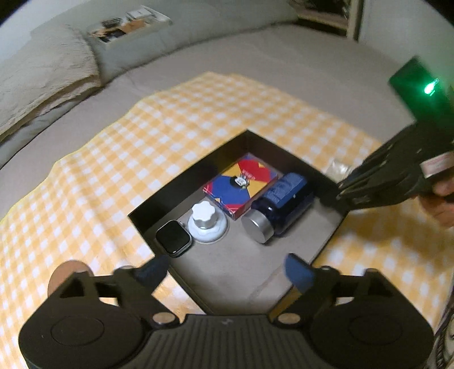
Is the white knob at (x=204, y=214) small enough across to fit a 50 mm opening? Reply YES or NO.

YES

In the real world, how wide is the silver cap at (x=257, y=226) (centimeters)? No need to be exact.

I'd say 4 cm.

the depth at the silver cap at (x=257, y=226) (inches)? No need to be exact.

Roughly 9 in.

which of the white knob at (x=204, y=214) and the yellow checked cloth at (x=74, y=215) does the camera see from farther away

I think the yellow checked cloth.

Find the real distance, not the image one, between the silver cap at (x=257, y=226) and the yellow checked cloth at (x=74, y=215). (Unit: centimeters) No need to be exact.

31 cm

